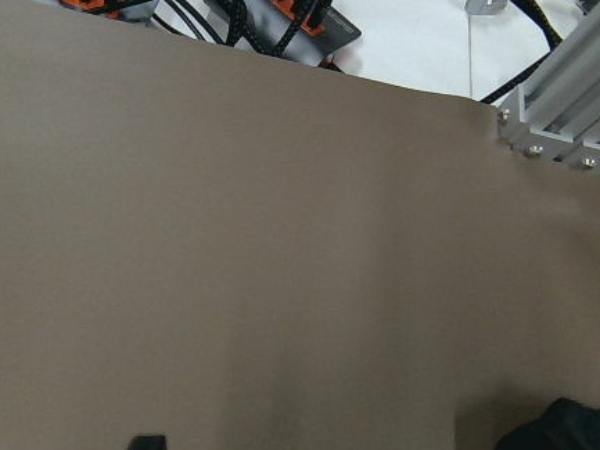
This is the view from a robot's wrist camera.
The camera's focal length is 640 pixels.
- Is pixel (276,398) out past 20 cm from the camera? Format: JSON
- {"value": true}
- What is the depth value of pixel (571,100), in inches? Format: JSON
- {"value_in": 13.3}
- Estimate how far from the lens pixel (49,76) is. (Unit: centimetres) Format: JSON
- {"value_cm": 32.5}
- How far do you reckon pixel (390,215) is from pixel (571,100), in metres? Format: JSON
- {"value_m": 0.113}
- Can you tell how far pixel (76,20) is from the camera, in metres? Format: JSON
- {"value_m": 0.342}
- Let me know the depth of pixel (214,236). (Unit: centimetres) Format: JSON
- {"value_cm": 30.9}
